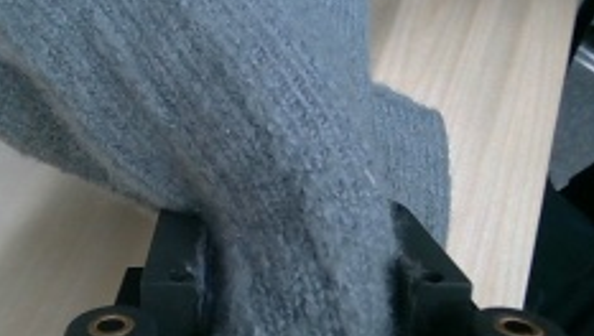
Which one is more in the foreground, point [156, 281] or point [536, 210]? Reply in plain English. Point [156, 281], by the look of it.
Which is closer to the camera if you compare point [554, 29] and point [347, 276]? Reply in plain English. I'd say point [347, 276].
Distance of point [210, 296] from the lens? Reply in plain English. 3 inches or so.
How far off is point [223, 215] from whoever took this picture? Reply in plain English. That's 3 inches.
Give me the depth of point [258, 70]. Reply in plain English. That's 3 inches.
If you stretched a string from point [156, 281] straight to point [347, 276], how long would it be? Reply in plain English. Around 1 inch, point to point.
